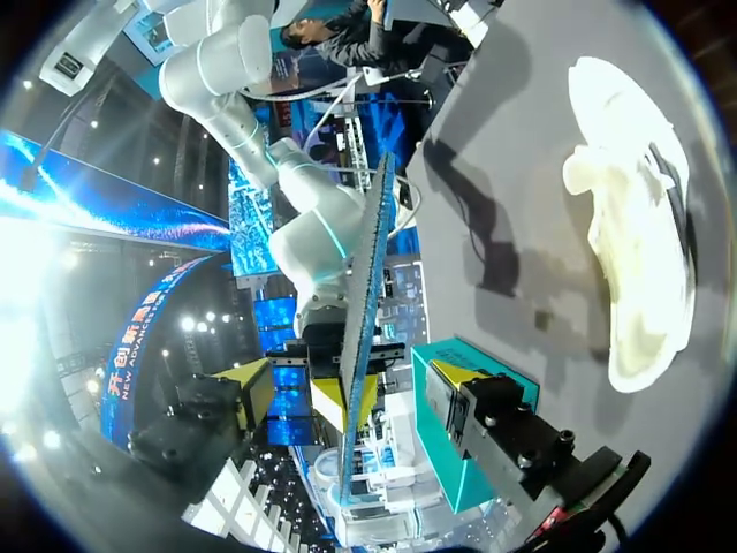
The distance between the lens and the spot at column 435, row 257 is 75.8 cm.
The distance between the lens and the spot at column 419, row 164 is 74.7 cm.
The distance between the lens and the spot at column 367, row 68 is 128.0 cm.
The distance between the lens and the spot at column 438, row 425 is 63.7 cm.
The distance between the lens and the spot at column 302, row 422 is 593.6 cm.
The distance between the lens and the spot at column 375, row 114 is 229.3 cm.
